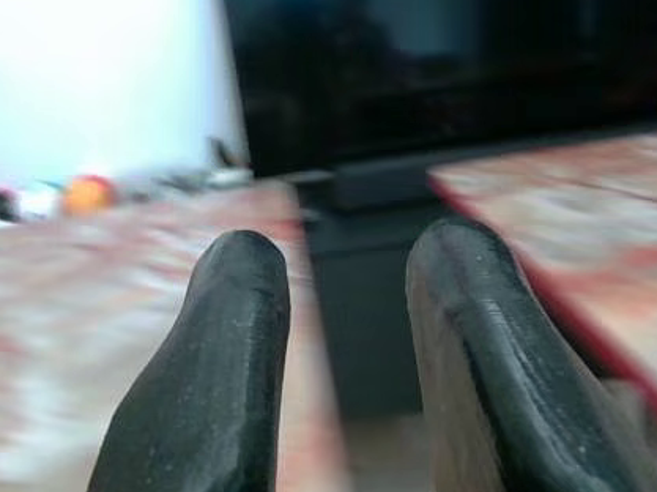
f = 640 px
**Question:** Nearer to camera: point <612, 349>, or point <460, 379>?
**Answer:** point <460, 379>

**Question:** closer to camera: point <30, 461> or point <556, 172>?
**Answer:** point <30, 461>

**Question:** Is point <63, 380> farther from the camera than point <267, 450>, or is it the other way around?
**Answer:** point <63, 380>

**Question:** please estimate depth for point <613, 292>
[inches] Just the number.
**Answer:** 17.3

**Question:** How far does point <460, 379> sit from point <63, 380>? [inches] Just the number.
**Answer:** 15.6

